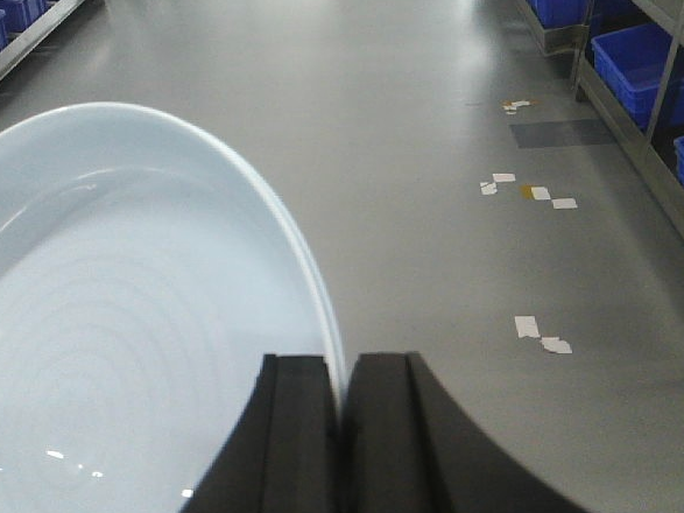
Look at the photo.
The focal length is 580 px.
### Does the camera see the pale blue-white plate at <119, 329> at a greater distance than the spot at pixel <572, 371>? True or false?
False.

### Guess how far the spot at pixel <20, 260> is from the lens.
0.6 ft.

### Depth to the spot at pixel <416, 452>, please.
Around 0.3 ft.

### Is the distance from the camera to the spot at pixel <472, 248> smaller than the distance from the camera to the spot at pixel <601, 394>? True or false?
False.

